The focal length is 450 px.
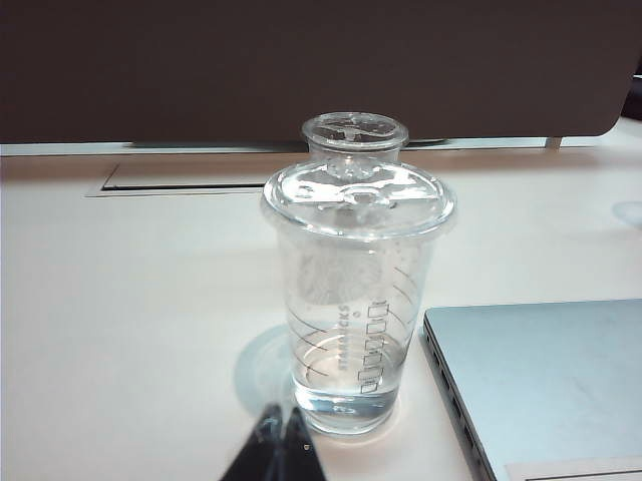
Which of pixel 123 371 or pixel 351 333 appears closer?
pixel 351 333

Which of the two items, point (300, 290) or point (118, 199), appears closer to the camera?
point (300, 290)

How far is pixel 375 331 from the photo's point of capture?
8.88 inches

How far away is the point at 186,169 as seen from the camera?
66.8 cm

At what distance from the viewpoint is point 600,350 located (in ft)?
1.045

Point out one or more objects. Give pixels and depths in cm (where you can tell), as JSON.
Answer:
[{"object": "table", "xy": [131, 332], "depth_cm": 35.5}, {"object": "tall clear lidded coffee cup", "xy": [353, 302]}]

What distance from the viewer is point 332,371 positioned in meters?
0.243

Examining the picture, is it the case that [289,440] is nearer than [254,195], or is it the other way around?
[289,440]

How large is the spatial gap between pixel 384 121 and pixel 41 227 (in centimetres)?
38.6

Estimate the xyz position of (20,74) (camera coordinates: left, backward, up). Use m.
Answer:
(0.425, -0.627, 0.230)

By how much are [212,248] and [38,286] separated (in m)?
0.155

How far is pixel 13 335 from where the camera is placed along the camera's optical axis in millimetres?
349

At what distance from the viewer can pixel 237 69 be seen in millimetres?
657

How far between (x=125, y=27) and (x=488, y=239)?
21.21 inches

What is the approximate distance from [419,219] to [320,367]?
10.0 cm

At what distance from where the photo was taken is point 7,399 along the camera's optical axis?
295 millimetres

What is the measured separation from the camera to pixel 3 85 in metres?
0.632

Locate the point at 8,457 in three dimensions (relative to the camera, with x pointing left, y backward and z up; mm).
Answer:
(184, -259, -124)
